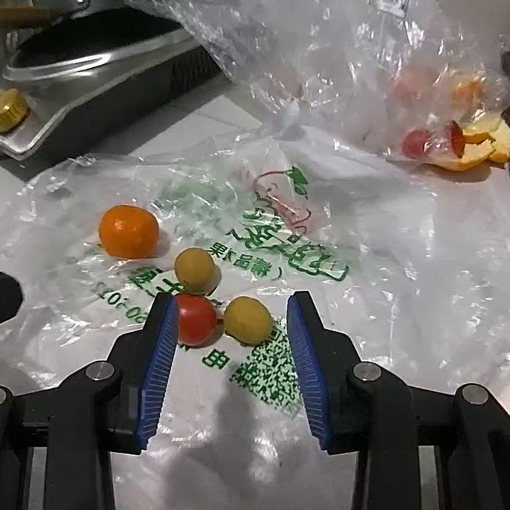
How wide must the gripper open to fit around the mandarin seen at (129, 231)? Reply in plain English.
It's about 42 mm across.

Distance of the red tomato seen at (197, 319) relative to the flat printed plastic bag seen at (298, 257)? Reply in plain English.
It comes to 87 mm.

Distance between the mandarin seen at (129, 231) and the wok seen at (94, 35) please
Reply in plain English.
Roughly 290 mm in a straight line.

